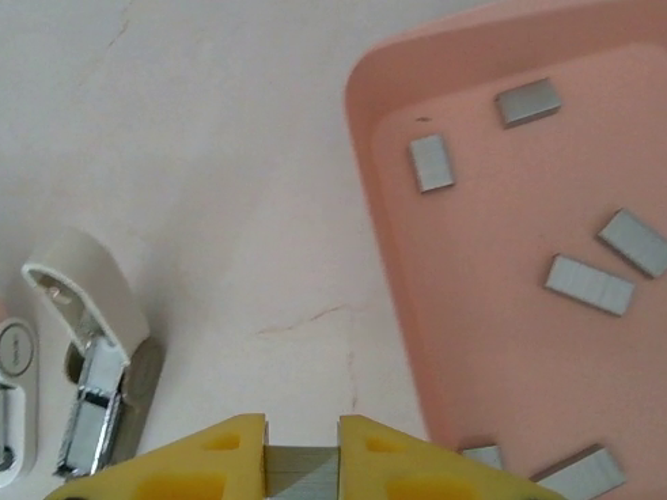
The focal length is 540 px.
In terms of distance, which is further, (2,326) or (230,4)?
(230,4)

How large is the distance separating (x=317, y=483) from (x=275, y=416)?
0.115 metres

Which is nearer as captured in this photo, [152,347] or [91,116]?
[152,347]

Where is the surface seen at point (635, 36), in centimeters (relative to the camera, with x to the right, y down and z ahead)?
(10.9, -7.8, 20.0)

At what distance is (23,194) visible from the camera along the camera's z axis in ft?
0.741

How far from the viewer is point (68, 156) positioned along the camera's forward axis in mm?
226

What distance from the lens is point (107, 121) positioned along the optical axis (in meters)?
0.227

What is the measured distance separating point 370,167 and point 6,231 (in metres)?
0.161

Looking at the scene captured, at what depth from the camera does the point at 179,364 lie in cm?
20.6

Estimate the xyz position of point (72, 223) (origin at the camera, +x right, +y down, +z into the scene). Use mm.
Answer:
(-112, -11, 221)

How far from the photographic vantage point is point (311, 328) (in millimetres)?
203

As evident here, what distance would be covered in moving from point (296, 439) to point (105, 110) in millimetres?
160

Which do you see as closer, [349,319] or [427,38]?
[427,38]

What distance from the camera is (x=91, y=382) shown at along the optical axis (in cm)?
18.9

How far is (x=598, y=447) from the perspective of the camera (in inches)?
7.21

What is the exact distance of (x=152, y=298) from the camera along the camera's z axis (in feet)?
0.696

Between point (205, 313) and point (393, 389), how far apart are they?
7.8 cm

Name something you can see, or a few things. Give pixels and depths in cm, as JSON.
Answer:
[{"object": "shallow pink plastic tray", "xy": [504, 199], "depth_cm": 20.2}]
